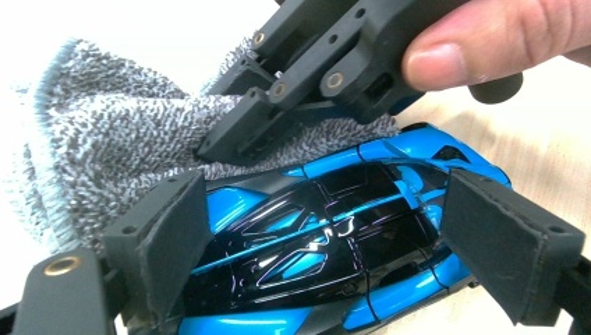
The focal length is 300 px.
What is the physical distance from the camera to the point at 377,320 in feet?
0.306

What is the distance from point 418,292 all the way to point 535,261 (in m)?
0.045

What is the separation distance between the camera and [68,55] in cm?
10.4

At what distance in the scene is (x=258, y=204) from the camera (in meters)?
0.100

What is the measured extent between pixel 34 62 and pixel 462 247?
23.0 cm

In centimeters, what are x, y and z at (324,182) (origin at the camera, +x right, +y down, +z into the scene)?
(1.1, 0.6, 11.0)

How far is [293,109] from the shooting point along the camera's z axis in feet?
0.325

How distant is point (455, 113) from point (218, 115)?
0.140m

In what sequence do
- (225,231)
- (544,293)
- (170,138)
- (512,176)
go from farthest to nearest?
(512,176) > (170,138) > (225,231) > (544,293)

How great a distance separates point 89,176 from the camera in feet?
0.323

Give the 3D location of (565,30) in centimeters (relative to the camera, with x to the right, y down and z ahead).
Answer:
(6.4, -3.2, 7.1)

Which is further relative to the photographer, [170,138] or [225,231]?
[170,138]

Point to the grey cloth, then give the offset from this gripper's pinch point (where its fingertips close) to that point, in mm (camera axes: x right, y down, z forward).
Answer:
(105, 147), offset (-74, -13, -12)

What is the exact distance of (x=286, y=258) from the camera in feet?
0.313

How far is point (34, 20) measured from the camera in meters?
0.193

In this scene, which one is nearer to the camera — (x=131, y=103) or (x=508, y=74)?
(x=508, y=74)

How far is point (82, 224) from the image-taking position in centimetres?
9.8

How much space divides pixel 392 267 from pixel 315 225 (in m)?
0.028
